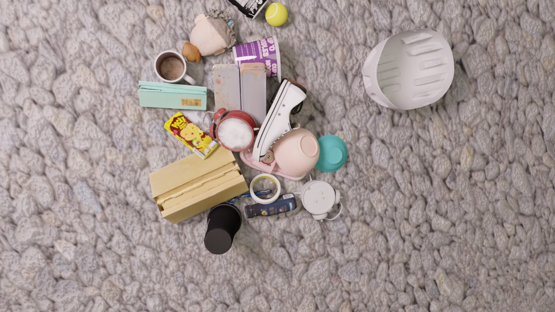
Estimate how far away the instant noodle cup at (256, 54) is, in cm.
113.0
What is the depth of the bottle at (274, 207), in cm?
122.7
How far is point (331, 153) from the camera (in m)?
1.22
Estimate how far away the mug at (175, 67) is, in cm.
110.4
